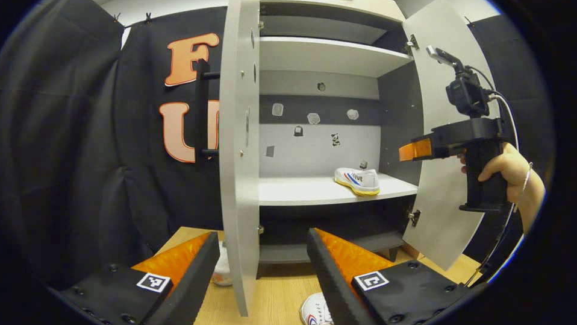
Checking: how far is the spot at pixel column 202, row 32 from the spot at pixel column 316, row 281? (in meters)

1.400

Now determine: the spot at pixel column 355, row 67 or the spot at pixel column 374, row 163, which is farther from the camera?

spot at pixel column 374, row 163

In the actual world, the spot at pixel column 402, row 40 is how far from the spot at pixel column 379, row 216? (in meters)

0.752

